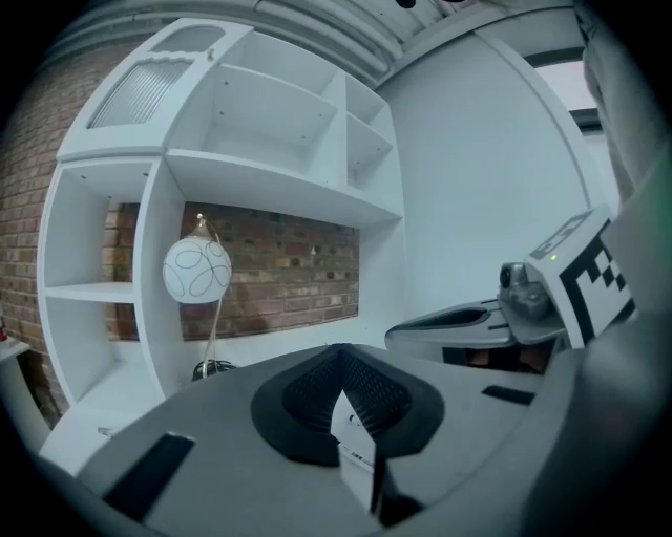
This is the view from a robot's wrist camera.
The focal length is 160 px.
<question>How far from the spot at <467, 185> is the spot at <192, 258>? Report lengths in cm. A rough figure will do.</question>
<answer>Approx. 97 cm</answer>
<question>How much distance separates the camera from the spot at <396, 193>? Report lengths in cm. A rough figure will do.</question>
<answer>Approx. 57 cm</answer>
<question>What is the depth value of the spot at <330, 270>? Report lengths in cm. A rough figure will do.</question>
<answer>Approx. 72 cm</answer>
